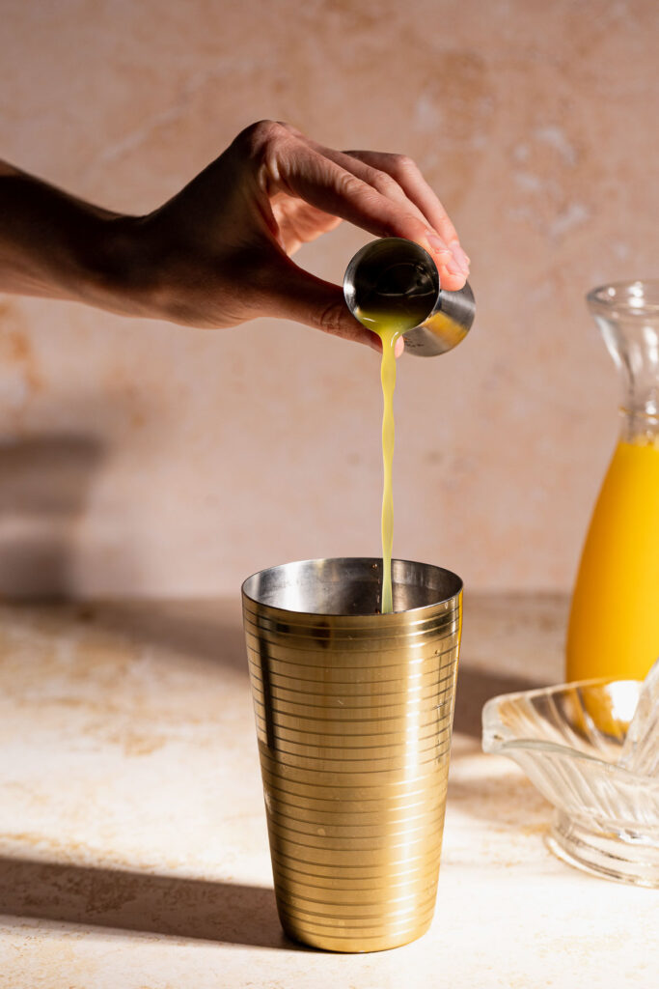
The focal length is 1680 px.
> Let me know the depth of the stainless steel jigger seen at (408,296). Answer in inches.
27.7 in
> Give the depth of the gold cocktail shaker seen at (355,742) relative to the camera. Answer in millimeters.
662 mm
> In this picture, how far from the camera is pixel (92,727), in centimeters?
95.2 cm
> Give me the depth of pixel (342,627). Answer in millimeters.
650 mm
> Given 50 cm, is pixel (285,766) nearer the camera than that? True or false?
false
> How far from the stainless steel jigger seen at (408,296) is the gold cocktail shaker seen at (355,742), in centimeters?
18.7 cm
